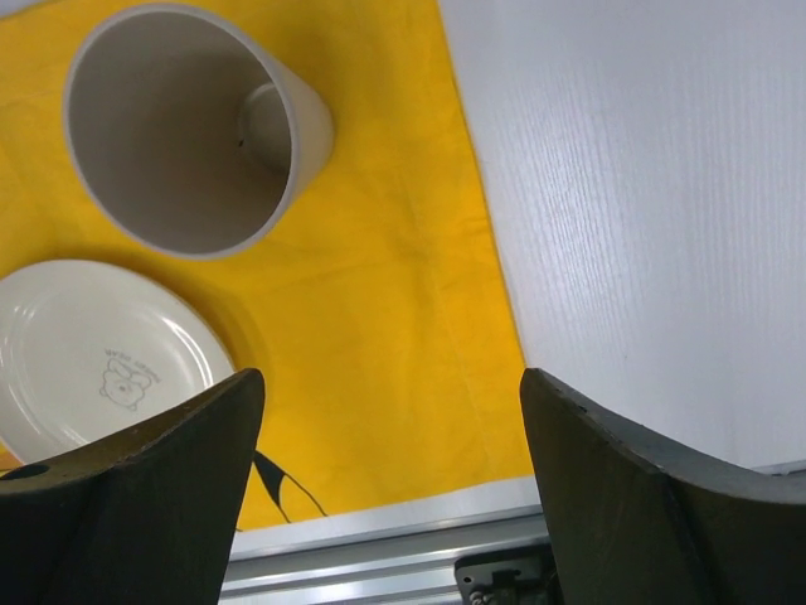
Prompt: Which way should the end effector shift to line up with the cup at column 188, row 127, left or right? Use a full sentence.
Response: The cup at column 188, row 127 is positioned to the gripper's left.

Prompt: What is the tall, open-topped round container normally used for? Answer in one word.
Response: Drinking

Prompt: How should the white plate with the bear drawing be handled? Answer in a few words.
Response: Gently, by its rim

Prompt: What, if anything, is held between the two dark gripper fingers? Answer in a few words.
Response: Nothing, it's empty

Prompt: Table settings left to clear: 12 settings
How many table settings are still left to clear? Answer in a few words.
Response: 12 settings

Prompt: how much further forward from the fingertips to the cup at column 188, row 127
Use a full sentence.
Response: Depth-wise, along the approach, the cup at column 188, row 127 lies in front of the fingers by 14.4 cm.

